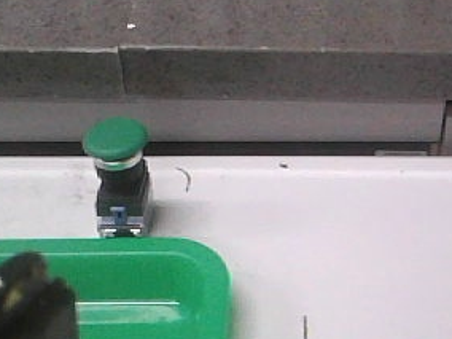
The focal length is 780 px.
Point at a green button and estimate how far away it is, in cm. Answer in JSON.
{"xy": [115, 139], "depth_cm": 46.9}
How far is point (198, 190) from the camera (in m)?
0.545
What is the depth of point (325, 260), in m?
0.492
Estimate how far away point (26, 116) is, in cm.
56.2
